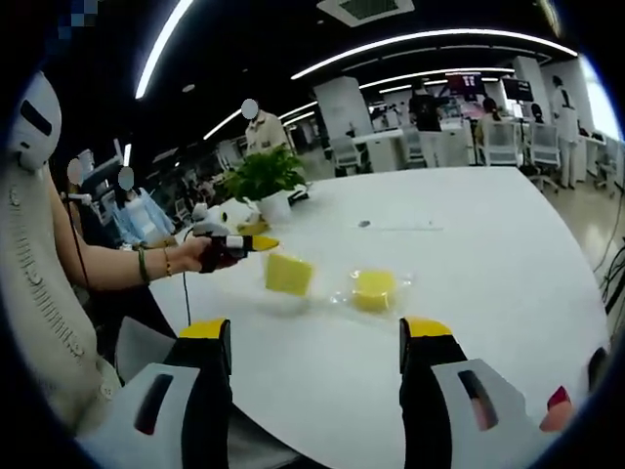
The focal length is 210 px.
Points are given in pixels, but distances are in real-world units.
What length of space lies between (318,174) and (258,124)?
148.01 inches

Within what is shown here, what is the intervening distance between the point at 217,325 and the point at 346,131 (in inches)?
244.59

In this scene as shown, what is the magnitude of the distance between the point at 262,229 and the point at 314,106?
218.96 inches

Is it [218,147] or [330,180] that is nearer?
[330,180]

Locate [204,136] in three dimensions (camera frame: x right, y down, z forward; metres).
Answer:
(-3.085, -2.659, 4.768)

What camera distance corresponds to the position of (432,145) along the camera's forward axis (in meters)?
2.306

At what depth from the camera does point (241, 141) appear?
17.057ft

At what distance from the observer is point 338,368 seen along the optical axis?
0.272m

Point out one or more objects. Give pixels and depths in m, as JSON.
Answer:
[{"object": "white table", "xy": [469, 224], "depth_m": 0.457}, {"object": "small round cover plate", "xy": [362, 224], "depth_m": 0.663}, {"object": "potted plant", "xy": [264, 177], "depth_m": 0.825}]

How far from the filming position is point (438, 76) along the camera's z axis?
12.762ft

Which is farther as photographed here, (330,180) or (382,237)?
(330,180)

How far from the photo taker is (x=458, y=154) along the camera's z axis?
2.321 metres

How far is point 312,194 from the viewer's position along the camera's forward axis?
3.771 ft

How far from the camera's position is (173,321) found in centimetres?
48.7

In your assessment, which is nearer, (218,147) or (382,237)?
(382,237)

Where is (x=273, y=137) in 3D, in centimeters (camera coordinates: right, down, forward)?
(-35.8, -82.8, 167.0)

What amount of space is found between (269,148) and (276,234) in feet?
3.893

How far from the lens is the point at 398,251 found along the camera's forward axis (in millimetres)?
479
